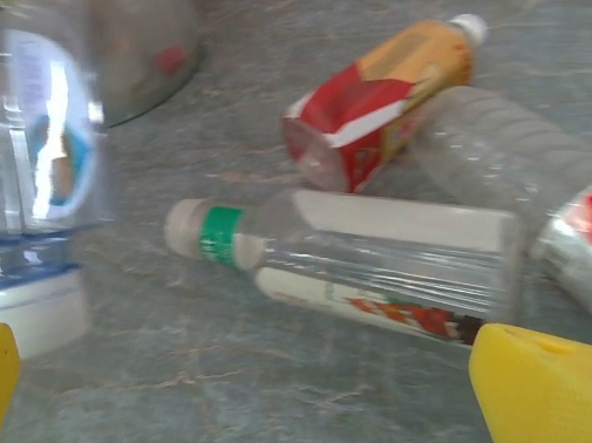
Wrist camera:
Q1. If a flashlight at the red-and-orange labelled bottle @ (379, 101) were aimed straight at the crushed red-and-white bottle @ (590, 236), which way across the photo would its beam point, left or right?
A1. right

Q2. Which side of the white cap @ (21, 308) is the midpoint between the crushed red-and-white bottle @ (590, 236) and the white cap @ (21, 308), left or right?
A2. right

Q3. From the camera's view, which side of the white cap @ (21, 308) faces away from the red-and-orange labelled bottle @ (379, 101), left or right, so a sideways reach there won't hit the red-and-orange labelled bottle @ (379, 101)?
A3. left

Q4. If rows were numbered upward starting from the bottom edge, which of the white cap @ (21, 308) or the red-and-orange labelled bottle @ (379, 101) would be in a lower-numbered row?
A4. the white cap

